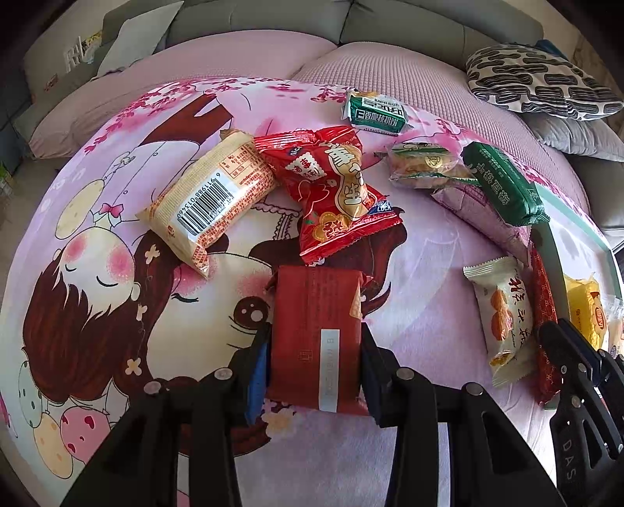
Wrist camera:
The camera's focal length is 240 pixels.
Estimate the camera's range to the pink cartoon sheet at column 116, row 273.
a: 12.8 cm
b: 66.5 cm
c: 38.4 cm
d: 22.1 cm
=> a: 12.8 cm
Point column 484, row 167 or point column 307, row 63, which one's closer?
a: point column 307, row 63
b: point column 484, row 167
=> b: point column 484, row 167
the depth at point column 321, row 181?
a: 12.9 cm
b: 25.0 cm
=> a: 12.9 cm
